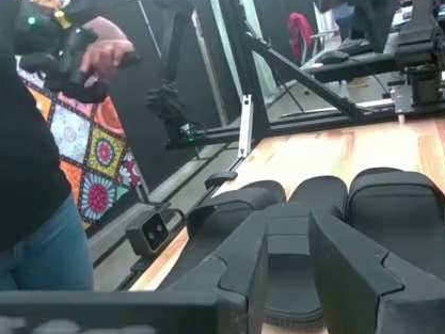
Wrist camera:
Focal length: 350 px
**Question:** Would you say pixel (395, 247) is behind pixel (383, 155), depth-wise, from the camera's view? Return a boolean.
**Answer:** False

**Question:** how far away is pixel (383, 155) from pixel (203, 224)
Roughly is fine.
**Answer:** 33 cm.

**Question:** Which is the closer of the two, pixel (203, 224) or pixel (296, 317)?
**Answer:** Pixel (296, 317).

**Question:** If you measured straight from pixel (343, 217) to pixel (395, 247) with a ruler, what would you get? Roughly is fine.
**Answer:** 8 cm.

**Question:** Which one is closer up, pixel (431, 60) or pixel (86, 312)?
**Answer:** Pixel (86, 312).

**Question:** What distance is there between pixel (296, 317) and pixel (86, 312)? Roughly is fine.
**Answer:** 28 cm.

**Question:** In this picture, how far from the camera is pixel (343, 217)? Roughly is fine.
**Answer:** 38 cm.

